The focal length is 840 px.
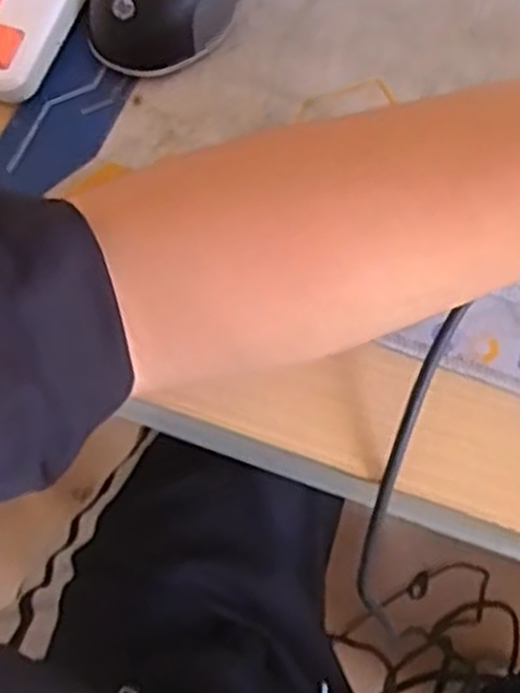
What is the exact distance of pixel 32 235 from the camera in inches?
10.56

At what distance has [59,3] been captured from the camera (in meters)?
0.373

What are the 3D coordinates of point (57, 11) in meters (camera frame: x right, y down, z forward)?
(-0.091, -0.152, 0.374)

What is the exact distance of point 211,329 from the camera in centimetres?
27.7

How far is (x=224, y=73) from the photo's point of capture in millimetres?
375

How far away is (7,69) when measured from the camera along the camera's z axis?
371 mm

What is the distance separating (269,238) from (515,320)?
0.405 ft

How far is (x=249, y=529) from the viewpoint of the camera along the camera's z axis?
52.2cm

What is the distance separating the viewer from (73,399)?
27.3cm

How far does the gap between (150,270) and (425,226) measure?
0.283 ft

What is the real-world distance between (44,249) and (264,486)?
29.4 cm

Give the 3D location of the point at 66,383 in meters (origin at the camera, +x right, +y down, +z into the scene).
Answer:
(-0.059, 0.010, 0.269)

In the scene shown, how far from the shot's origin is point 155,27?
0.369m

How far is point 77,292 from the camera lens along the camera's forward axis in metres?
0.264

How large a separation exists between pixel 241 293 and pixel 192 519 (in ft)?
0.942

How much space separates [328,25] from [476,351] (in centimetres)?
16.7

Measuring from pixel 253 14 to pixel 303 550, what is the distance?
32.5 cm

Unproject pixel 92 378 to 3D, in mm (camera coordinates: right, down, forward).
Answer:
(-53, 9, 277)
